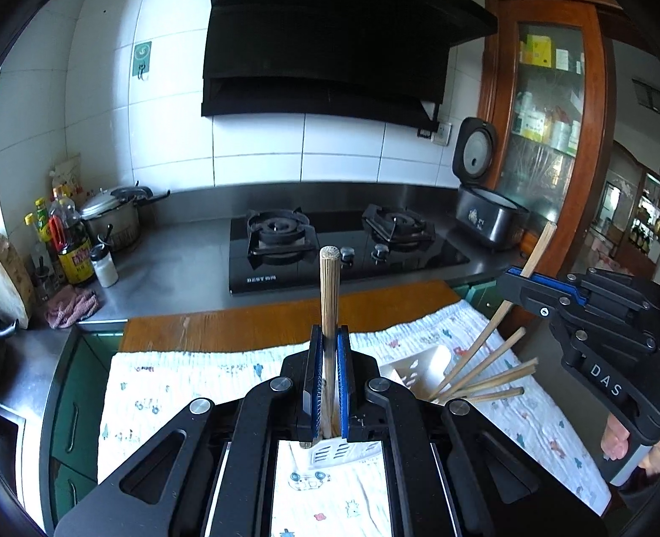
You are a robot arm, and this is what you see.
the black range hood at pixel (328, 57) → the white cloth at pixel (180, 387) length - 944 millimetres
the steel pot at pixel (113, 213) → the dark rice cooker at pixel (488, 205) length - 1281 millimetres
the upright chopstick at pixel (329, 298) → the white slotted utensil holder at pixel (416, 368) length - 244 millimetres
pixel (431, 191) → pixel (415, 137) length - 274 millimetres
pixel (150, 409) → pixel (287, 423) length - 388 millimetres
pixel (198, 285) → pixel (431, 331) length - 541 millimetres
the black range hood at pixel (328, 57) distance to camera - 633 millimetres
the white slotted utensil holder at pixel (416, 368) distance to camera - 292 millimetres
